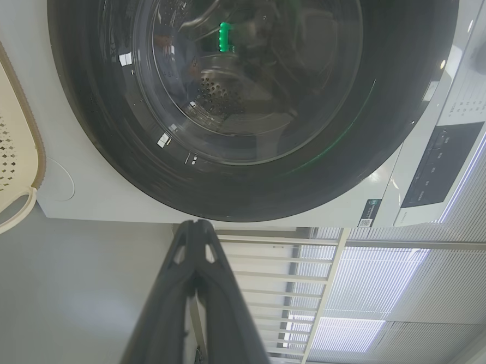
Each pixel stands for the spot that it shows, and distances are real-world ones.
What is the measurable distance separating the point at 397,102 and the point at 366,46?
77 millimetres

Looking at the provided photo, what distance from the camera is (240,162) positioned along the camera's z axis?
415mm

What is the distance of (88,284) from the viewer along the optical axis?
2.338 ft

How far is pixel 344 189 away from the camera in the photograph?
408mm

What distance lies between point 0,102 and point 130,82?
20.2 cm

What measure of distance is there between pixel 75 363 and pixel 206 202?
0.634 metres

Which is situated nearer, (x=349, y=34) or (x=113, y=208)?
(x=349, y=34)

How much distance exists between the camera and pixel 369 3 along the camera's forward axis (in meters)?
0.311

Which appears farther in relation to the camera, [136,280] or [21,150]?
[136,280]

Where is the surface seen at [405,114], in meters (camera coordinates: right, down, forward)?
(0.194, -0.081, 0.347)

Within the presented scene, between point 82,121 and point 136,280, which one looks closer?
point 82,121

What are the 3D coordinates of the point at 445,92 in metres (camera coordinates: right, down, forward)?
(0.253, -0.113, 0.363)

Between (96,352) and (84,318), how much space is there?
151 millimetres

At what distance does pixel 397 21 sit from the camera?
1.014 feet

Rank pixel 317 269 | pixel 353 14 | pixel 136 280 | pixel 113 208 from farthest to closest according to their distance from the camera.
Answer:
pixel 317 269 → pixel 136 280 → pixel 113 208 → pixel 353 14

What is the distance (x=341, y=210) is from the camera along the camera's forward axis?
1.581 feet

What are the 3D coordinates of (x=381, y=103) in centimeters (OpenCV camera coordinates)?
(17.0, -9.7, 35.1)

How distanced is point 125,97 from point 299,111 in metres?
0.247

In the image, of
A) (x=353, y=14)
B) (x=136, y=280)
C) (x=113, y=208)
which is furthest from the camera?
(x=136, y=280)

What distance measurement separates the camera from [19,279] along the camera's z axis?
1.536ft

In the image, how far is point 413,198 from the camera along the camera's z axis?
1.521 ft

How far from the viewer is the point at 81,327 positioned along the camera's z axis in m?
0.676

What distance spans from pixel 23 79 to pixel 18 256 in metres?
0.347
